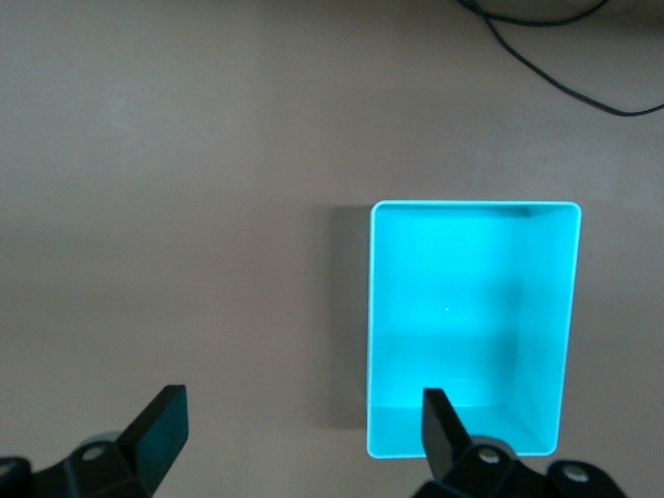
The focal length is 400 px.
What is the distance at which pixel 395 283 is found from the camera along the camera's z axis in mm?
556

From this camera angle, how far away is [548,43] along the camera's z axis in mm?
516

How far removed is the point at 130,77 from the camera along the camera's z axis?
1.682 feet

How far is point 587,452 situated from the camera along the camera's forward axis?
1.950 feet

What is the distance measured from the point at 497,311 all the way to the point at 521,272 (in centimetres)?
6.4

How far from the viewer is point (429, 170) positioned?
53.6cm

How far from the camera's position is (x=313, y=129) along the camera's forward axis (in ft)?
1.725

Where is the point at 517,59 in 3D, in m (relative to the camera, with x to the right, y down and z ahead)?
(0.238, -0.249, 0.519)

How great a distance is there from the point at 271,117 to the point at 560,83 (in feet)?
1.257

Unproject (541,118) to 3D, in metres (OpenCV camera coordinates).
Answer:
(0.274, -0.175, 0.529)

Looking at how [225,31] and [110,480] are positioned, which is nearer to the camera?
[110,480]

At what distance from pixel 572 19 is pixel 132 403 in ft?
2.596

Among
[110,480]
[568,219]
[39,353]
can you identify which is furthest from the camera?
[39,353]

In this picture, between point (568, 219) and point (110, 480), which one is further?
point (568, 219)

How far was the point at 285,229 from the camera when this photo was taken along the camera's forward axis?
543 mm

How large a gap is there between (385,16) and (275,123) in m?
0.196

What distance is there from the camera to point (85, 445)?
0.109 m

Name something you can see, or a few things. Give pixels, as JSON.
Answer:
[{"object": "bin", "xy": [473, 208]}]
